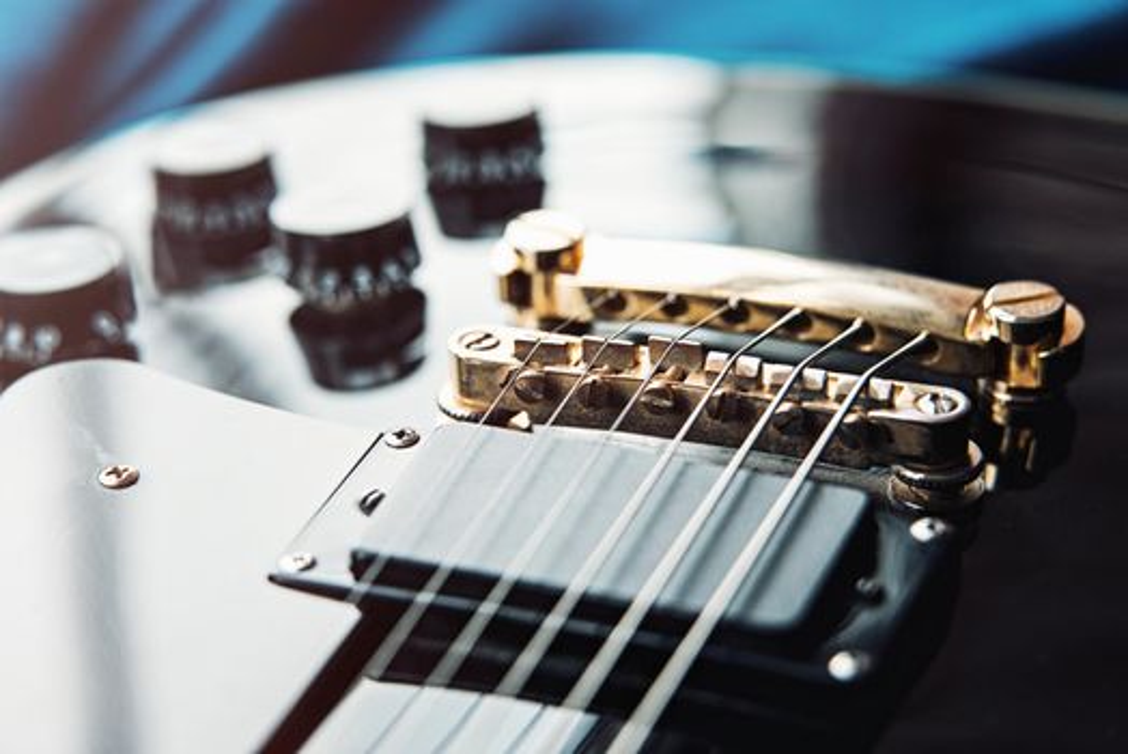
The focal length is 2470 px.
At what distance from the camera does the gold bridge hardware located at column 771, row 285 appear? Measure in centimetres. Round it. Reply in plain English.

The distance between the lens and the gold bridge hardware located at column 771, row 285 is 41 centimetres.

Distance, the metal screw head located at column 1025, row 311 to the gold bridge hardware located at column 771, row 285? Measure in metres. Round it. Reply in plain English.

Measured point to point, the metal screw head located at column 1025, row 311 and the gold bridge hardware located at column 771, row 285 are 0.04 metres apart.

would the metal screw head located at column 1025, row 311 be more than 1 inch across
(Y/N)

N

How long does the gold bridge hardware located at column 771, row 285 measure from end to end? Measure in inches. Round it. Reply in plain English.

The object referred to as the gold bridge hardware located at column 771, row 285 is roughly 4 inches long.

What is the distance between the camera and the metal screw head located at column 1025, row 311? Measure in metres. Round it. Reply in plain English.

The z-distance from the camera to the metal screw head located at column 1025, row 311 is 0.39 metres.

